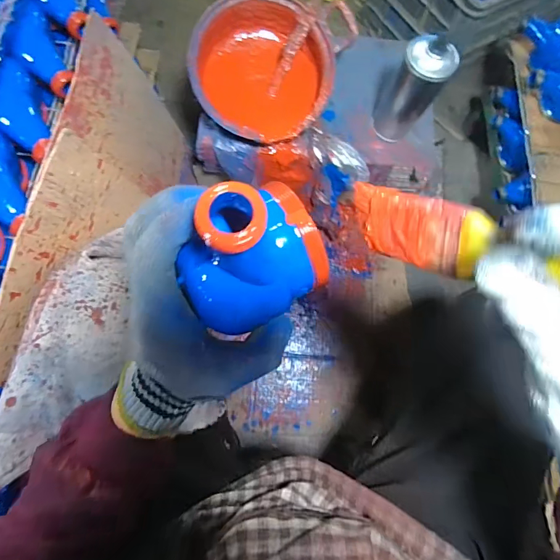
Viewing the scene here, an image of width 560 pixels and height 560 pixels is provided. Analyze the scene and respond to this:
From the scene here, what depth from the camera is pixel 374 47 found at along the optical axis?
62.9 cm

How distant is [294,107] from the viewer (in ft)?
2.115

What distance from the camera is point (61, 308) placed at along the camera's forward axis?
14.96 inches

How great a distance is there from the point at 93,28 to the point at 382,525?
0.635 m

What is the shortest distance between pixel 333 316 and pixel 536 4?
801 mm

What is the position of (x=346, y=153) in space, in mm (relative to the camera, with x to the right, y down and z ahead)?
(100, -196, 586)

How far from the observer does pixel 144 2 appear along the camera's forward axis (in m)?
0.992

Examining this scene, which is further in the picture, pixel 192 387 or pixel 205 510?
pixel 205 510

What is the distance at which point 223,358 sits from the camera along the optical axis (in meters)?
0.245

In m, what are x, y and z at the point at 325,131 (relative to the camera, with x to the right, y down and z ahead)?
(0.073, -0.243, 0.615)

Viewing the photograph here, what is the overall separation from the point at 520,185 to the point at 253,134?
519 mm

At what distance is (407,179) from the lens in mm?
650

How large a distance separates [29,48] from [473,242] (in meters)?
0.526

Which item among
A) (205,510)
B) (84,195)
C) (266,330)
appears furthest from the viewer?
(84,195)

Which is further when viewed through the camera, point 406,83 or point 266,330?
point 406,83

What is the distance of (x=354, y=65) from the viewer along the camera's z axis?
656mm

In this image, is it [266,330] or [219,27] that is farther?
[219,27]

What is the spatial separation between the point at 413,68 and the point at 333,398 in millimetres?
584

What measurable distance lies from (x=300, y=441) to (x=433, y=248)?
65.2cm

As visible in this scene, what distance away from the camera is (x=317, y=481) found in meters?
0.494

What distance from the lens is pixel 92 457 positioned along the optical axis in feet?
0.955

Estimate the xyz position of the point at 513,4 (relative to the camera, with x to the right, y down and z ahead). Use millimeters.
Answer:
(468, -556, 743)

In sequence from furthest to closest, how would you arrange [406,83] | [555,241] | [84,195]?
[406,83], [84,195], [555,241]
